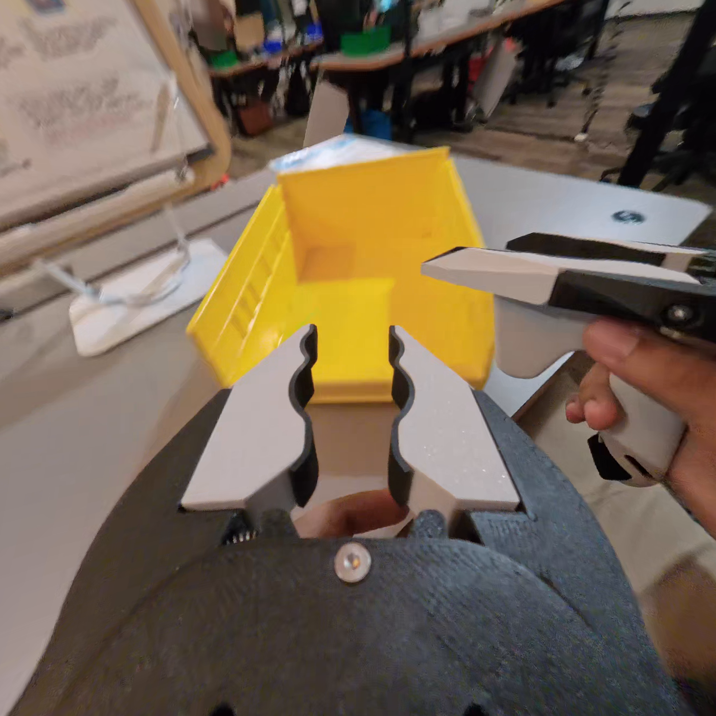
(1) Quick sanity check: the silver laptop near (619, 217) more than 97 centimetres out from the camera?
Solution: No.
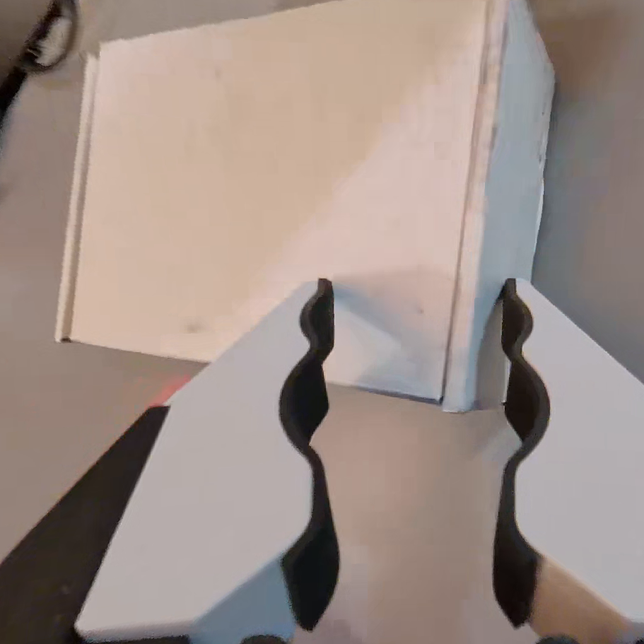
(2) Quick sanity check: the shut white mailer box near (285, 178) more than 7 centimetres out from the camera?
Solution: Yes.
